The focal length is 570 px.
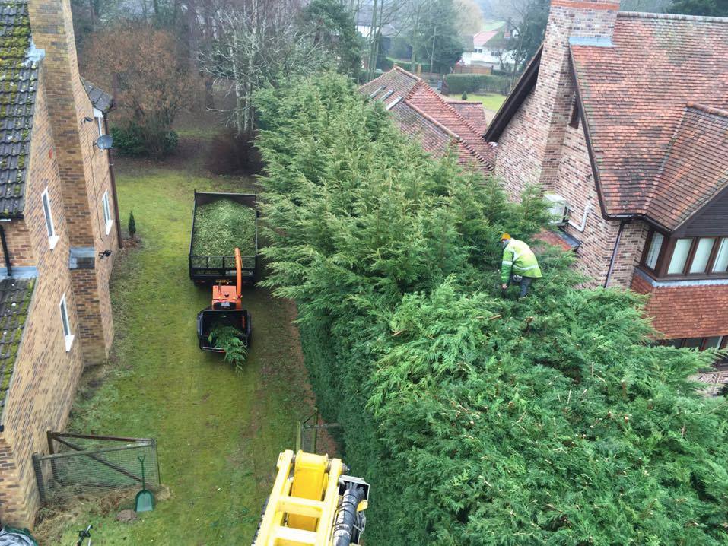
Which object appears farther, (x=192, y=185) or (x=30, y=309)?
(x=192, y=185)

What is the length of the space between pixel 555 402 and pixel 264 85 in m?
28.1

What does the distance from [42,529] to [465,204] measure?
1073cm

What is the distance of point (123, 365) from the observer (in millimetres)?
16098

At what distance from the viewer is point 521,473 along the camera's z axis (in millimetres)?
6878

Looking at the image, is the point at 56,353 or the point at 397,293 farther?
the point at 56,353

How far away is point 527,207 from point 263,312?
10.1 meters

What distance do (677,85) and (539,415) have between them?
39.8ft

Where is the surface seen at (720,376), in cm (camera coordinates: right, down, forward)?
(993, 290, 1584)

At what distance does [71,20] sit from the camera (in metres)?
13.7

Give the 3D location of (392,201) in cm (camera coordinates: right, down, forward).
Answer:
(58, -149, 1177)

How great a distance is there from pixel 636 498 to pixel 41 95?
45.0 ft

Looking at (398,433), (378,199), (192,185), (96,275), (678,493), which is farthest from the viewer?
(192,185)

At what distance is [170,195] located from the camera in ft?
96.3

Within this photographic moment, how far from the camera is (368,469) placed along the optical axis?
10039 mm

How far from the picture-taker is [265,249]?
48.6ft

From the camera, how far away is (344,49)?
1548 inches

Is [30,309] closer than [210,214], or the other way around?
[30,309]

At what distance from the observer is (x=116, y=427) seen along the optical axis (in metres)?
14.0

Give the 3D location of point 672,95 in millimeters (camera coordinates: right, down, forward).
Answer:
(8268, -4767, 15244)

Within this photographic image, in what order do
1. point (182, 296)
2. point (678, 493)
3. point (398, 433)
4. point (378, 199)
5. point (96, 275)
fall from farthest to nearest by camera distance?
1. point (182, 296)
2. point (96, 275)
3. point (378, 199)
4. point (398, 433)
5. point (678, 493)

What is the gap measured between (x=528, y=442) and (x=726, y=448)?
273 centimetres

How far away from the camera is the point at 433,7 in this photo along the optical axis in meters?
67.2
